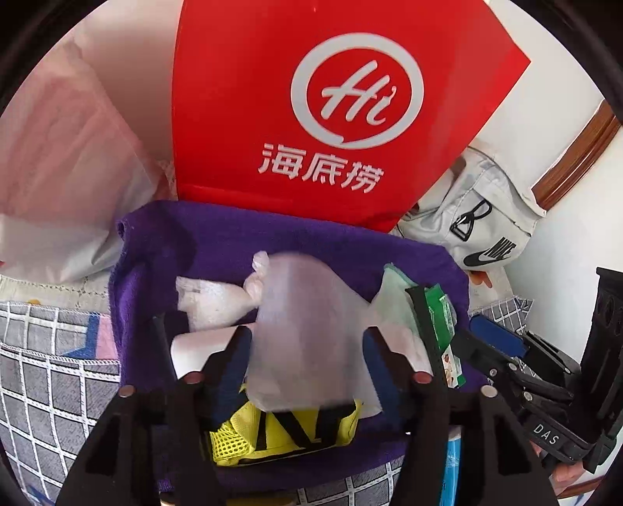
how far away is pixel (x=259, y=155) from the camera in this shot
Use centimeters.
15.0 centimeters.
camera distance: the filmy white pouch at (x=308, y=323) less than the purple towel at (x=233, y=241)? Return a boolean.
True
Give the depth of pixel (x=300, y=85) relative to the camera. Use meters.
0.106 meters.
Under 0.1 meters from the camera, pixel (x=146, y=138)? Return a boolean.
False
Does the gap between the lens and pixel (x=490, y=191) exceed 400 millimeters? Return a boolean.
False
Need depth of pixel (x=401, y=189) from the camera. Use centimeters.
19.5 centimeters.
